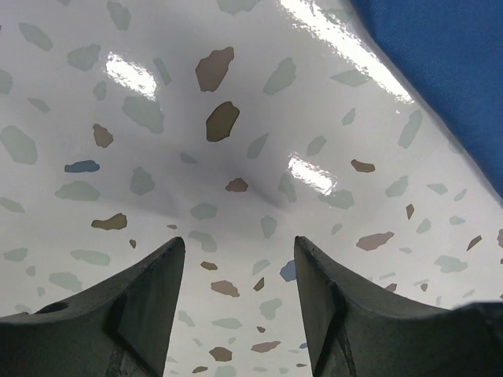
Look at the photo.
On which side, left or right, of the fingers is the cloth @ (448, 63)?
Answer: right
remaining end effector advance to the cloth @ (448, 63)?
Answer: 4.5 centimetres
